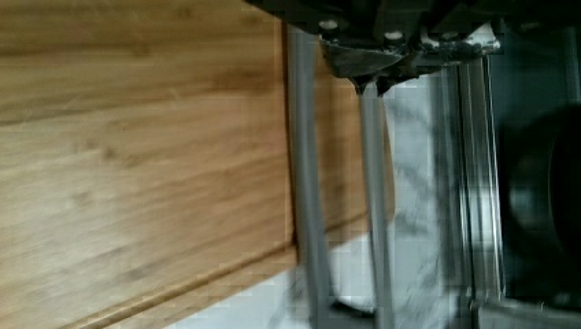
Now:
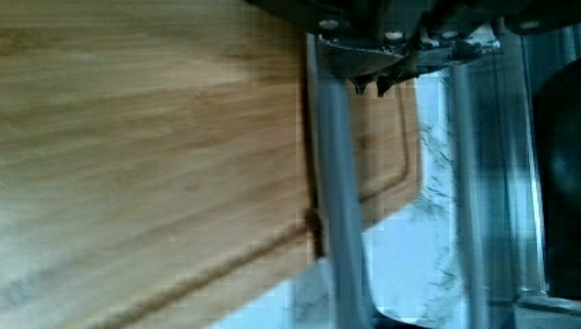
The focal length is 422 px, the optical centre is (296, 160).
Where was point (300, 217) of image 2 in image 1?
[288, 238]
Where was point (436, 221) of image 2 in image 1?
[418, 239]
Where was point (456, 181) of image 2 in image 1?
[439, 206]
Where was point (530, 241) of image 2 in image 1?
[490, 252]
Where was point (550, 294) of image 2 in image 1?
[506, 294]
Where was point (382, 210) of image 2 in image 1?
[350, 234]
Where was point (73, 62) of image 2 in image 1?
[161, 166]
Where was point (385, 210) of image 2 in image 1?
[353, 233]
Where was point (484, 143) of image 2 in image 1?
[460, 177]
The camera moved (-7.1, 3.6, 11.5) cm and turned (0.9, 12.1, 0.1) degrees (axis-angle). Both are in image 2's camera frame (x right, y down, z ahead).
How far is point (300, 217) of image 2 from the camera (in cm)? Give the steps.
In image 1: (288, 238)
Lens distortion: small
Without the rotation = (288, 238) rotated by (-0.9, -12.1, -0.1) degrees = (197, 247)
Disparity in x = 197 - 300 = -103 px
Pixels from centre = 197 - 296 = -99 px
Depth = (focal length * move right - pixels from centre * move ahead) / disparity = (422 * (-7.1) - (-99) * 11.5) / (-103) = (-2996.2 - (-1138.5)) / (-103) = -1857.7 / (-103) = 18.0 cm
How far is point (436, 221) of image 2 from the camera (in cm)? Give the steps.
In image 1: (418, 239)
Lens distortion: small
Without the rotation = (418, 239) rotated by (-0.9, -12.1, -0.1) degrees = (326, 243)
Disparity in x = 326 - 436 = -110 px
Pixels from centre = 326 - 296 = 30 px
Depth = (focal length * move right - pixels from centre * move ahead) / disparity = (422 * (-7.1) - 30 * 11.5) / (-110) = (-2996.2 - 345) / (-110) = -3341.2 / (-110) = 30.4 cm
